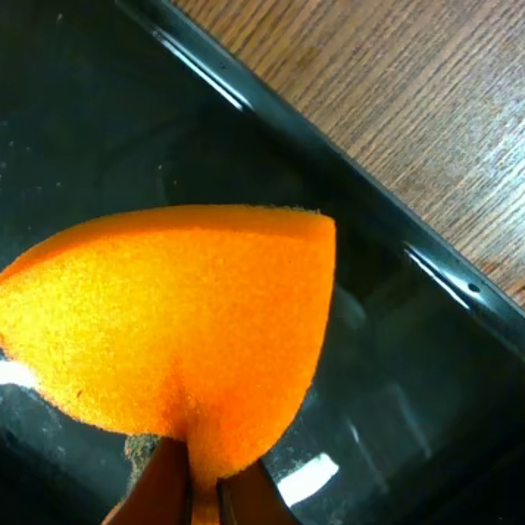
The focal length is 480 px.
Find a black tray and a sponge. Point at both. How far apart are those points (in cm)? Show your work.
Black tray: pixel (503, 338), depth ≈ 16.3 cm
Sponge: pixel (165, 324), depth ≈ 7.6 cm
Offset in the image plane ≈ 11.1 cm
Depth offset = 16.3 - 7.6 = 8.7 cm
Distance = √(offset in the image plane² + depth offset²) = √(11.1² + 8.7²) = 14.1 cm
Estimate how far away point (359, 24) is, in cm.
14.4
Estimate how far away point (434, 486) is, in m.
0.180
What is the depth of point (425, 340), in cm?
16.6
